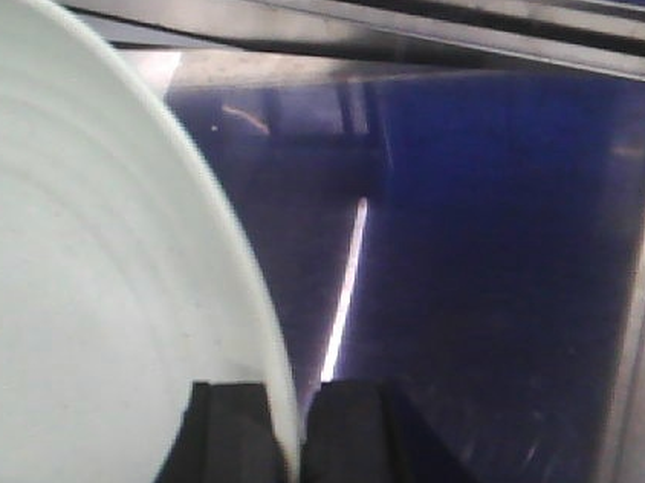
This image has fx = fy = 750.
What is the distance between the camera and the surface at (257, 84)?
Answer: In camera coordinates, the surface at (257, 84) has a depth of 54.8 centimeters.
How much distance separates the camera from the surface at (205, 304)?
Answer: The camera is separated from the surface at (205, 304) by 13.0 centimeters.
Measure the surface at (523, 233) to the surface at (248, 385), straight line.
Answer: Going straight from the surface at (523, 233) to the surface at (248, 385) covers 33.0 centimeters.
